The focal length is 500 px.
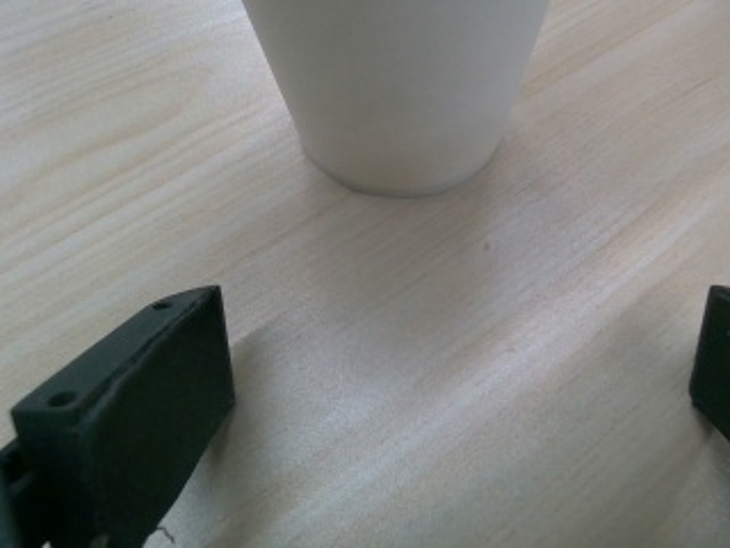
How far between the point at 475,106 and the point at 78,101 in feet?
0.390

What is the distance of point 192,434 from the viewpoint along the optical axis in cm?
7.7

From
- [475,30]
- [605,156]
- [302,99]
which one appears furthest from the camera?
[605,156]

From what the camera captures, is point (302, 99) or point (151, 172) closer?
point (302, 99)

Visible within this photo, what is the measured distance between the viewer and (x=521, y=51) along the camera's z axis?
9.5cm

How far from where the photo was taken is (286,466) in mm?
96

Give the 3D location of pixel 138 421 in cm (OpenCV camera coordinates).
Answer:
(-2.8, 1.9, 6.5)

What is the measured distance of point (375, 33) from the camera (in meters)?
0.079

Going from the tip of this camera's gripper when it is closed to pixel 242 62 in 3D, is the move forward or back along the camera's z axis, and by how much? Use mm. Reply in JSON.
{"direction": "forward", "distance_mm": 43}

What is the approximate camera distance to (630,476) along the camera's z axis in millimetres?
88

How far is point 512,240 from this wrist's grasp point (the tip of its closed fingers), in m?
0.022

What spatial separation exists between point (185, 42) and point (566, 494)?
16.5cm

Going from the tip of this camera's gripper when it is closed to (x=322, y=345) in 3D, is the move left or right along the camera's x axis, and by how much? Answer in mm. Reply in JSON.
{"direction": "left", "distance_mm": 29}

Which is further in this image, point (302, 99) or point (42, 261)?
point (42, 261)

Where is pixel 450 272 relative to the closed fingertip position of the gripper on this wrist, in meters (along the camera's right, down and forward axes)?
(0.000, -0.008, 0.002)

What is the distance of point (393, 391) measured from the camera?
101 mm

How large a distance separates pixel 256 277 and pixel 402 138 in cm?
4.7

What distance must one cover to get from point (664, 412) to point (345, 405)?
2.51 inches

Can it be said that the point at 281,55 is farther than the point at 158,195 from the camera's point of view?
No

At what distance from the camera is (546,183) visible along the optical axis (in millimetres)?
124

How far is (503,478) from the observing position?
0.090m

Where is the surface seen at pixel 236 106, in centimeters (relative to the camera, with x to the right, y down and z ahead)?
(-3.7, -4.9, 14.7)

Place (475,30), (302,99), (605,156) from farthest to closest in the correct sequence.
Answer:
1. (605,156)
2. (302,99)
3. (475,30)

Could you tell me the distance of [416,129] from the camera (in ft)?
0.335

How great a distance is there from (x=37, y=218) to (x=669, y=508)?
0.514 ft

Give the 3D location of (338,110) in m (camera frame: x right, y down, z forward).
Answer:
(-0.005, -0.033, 0.101)

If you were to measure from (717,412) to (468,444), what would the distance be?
4.5cm
